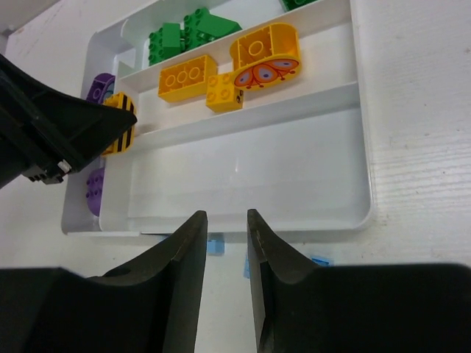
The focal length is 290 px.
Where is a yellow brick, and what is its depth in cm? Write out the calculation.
Location: (223, 97)
Opposite edges: (207, 92), (243, 92)
Apparent size = 243 - 207 = 36 px
Actual size: about 3.5 cm
Depth = focal length * actual size / apparent size = 290 * 3.5 / 36 = 28.2 cm
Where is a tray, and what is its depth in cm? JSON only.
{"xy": [287, 156], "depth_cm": 25.1}
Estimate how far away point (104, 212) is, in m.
0.305
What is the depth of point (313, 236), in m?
0.229
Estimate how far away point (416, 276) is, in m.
0.033
